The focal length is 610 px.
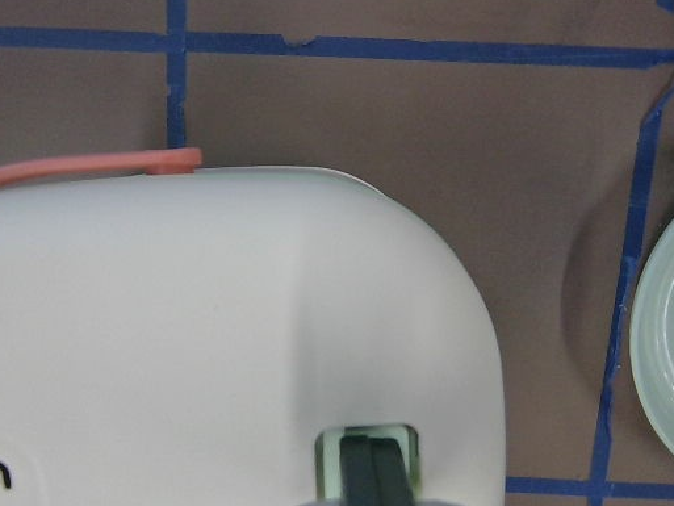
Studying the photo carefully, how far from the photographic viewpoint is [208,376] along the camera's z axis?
149mm

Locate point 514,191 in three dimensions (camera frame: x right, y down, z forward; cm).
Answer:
(9.4, -3.3, 32.4)

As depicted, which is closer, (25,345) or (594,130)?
(25,345)

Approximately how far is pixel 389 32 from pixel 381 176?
0.240 feet

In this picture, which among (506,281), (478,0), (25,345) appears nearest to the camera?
(25,345)

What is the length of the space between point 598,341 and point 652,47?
0.156m

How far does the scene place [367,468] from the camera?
5.55 inches

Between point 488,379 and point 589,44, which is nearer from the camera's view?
point 488,379

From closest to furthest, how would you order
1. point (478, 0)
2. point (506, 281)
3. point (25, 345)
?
point (25, 345), point (478, 0), point (506, 281)

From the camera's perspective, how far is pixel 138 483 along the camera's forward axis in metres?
0.154

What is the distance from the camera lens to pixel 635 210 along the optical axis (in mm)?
325

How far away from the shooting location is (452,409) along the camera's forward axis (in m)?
0.155

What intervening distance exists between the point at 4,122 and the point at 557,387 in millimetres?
335

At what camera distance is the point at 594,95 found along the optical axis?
314 millimetres

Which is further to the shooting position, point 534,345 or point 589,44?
point 534,345

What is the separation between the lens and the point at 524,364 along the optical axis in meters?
0.342

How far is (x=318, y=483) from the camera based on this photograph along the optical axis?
0.502ft

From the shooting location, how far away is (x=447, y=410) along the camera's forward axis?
154 mm

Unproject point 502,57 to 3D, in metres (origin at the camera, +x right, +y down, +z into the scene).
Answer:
(0.084, -0.100, 0.311)

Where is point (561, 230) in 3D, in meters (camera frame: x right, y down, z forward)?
(0.120, -0.012, 0.327)

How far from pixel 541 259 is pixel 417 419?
0.667ft

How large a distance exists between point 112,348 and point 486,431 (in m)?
0.098

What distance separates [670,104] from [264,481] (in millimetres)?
283
